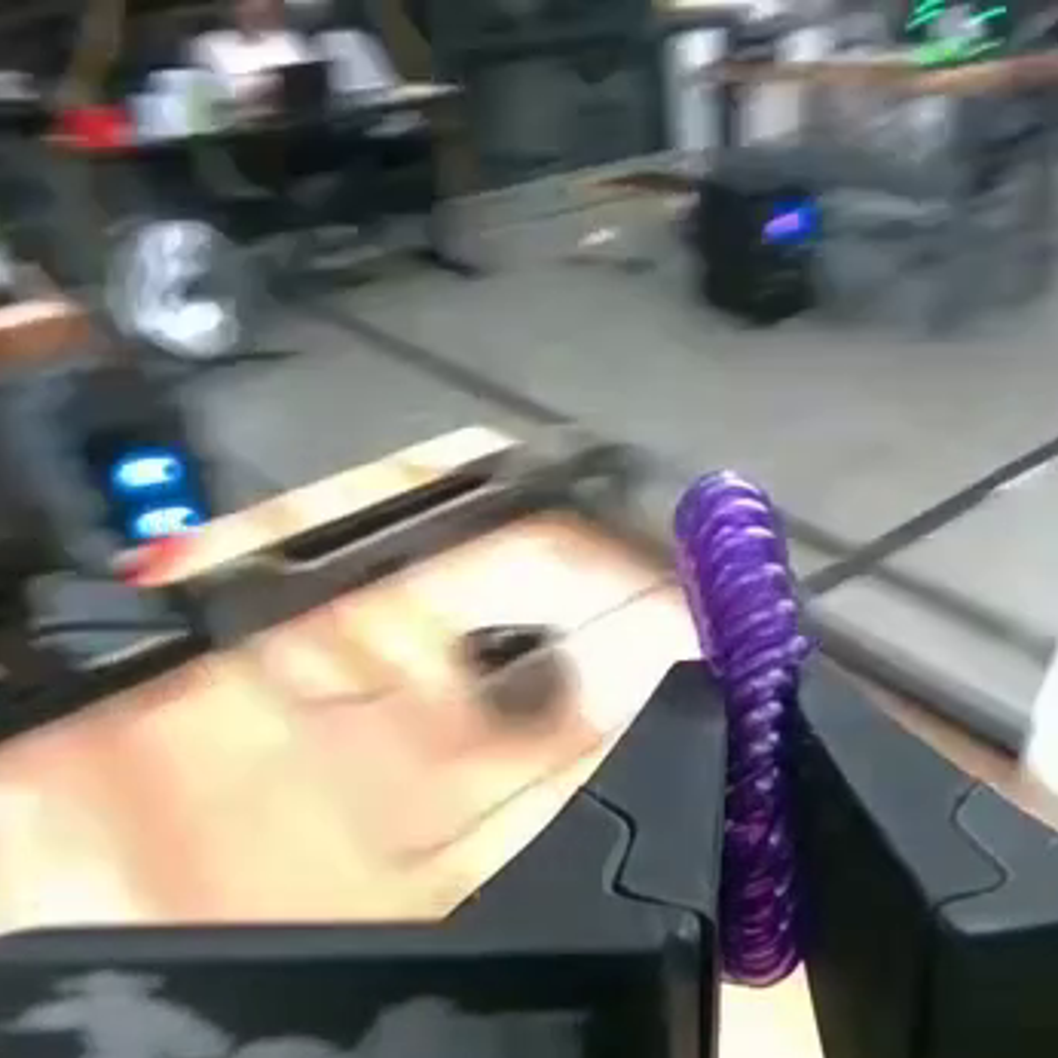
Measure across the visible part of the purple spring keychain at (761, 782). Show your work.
True span ≈ 5.3 cm
Endpoints: (729, 473), (782, 978)
Apparent span = sqrt((782 - 729)^2 + (978 - 473)^2) = 508 px
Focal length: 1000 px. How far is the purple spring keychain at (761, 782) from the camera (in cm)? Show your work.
Distance from the camera = focal length * true span / apparent span = 1000 * 5.3 / 508 = 10.4 cm
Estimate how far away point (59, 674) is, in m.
0.593
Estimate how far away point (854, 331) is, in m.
3.765
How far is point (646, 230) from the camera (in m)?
4.954
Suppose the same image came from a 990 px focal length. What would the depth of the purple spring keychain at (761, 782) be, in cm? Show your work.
Distance from the camera = focal length * true span / apparent span = 990 * 5.3 / 508 = 10.3 cm
